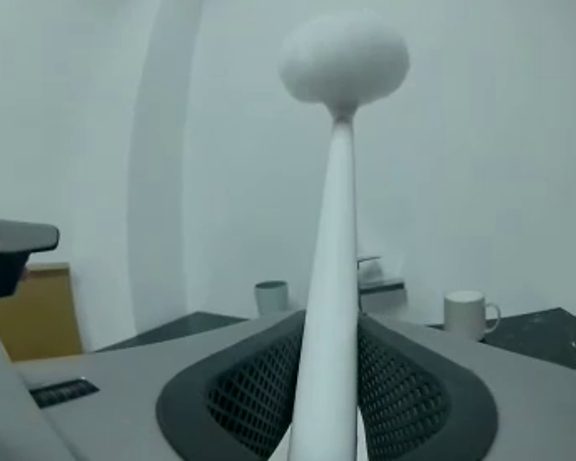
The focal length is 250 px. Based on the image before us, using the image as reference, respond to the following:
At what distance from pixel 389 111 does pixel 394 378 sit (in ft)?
2.163

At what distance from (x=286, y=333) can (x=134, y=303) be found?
2.510ft

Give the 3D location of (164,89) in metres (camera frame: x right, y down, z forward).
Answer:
(-0.422, -0.436, 0.722)

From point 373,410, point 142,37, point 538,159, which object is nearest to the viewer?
point 373,410

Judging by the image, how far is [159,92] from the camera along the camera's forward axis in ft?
2.329

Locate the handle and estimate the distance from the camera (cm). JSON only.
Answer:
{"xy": [333, 304], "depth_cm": 10.6}

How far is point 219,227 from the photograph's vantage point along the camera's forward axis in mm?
804

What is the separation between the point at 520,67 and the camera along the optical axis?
1.350 feet

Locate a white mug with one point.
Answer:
(469, 311)

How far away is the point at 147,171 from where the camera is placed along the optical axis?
72.1 cm

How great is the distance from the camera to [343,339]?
98 millimetres

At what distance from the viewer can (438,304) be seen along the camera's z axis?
590 millimetres

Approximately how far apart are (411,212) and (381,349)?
1.914ft

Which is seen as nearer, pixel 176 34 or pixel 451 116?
pixel 451 116

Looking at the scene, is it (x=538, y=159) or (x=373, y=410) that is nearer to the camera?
(x=373, y=410)

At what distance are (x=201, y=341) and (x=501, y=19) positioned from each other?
952 mm

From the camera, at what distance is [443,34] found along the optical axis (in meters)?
0.481

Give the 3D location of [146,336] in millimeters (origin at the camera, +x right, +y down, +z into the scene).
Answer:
(-406, 309, 695)

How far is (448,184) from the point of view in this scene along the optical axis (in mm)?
544
